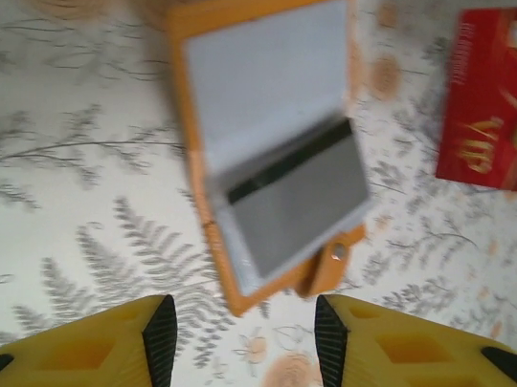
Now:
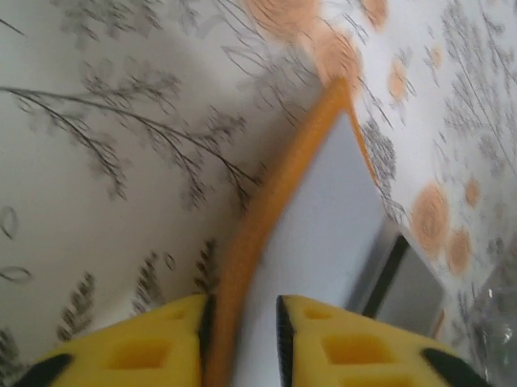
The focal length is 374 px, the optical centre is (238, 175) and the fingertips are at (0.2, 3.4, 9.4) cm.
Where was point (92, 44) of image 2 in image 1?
out of view
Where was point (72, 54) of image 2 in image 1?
out of view
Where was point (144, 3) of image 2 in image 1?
out of view
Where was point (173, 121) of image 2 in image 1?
[41, 142]
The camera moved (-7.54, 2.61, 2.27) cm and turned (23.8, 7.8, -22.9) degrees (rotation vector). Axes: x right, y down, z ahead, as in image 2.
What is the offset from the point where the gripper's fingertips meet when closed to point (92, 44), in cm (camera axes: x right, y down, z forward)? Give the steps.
Same point in image 1: out of view, so can't triangulate
Depth by eye ≈ 9.4 cm
Right of the camera = (x - centre x) × depth / focal length = (92 - 238) × 9.4 / 374 = -3.7 cm
Down from the camera = (y - centre y) × depth / focal length = (44 - 175) × 9.4 / 374 = -3.3 cm
Offset = (right, down, depth) - fingertips = (-3.7, -3.3, 9.4) - (0.2, 3.4, 9.4) = (-3.9, -6.7, 0.0) cm
Between the fingers? no
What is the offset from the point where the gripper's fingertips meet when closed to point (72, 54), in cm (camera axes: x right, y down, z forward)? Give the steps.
Same point in image 1: out of view, so can't triangulate
Depth by eye ≈ 9.1 cm
Right of the camera = (x - centre x) × depth / focal length = (72 - 238) × 9.1 / 374 = -4.0 cm
Down from the camera = (y - centre y) × depth / focal length = (54 - 175) × 9.1 / 374 = -2.9 cm
Offset = (right, down, depth) - fingertips = (-4.0, -2.9, 9.1) - (0.2, 3.4, 9.4) = (-4.2, -6.3, -0.3) cm
Between the fingers? no
